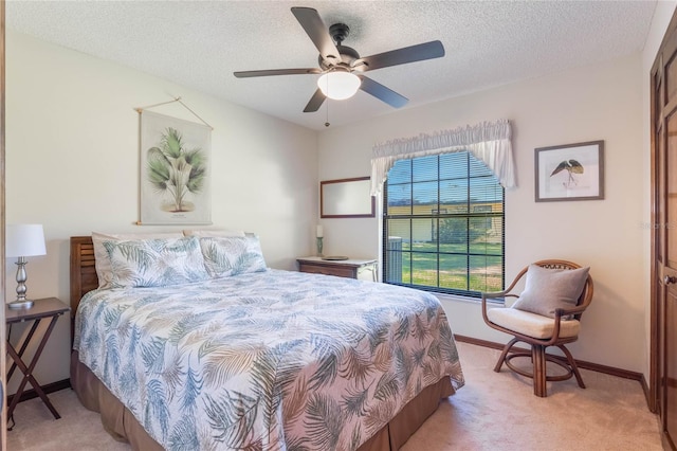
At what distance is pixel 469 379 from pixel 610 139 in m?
2.31

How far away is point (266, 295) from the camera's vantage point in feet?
7.12

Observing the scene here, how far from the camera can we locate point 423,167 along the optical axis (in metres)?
3.84

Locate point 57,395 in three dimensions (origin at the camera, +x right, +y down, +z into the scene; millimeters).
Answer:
(-2075, 1254, 2393)

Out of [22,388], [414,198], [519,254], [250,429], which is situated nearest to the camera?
[250,429]

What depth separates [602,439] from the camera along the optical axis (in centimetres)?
185

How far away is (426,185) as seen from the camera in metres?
3.83

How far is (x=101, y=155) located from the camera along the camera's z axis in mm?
2691

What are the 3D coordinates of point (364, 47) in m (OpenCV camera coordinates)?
(0.20, -1.37, 2.49)

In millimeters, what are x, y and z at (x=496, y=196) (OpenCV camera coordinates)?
(1643, -302, 3365)

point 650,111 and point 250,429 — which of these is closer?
point 250,429

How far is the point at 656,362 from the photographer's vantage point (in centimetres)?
200

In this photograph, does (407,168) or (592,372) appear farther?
(407,168)

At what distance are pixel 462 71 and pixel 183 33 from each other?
7.57 feet

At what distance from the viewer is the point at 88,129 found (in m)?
2.62

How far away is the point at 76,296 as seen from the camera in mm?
2477

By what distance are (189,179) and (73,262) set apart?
120cm

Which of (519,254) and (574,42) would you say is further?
(519,254)

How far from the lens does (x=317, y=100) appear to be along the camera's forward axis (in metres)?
2.56

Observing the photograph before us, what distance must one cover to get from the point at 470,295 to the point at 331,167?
246cm

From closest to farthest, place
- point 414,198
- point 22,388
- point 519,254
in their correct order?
1. point 22,388
2. point 519,254
3. point 414,198

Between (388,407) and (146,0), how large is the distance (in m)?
2.75

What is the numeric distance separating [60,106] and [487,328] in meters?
4.26
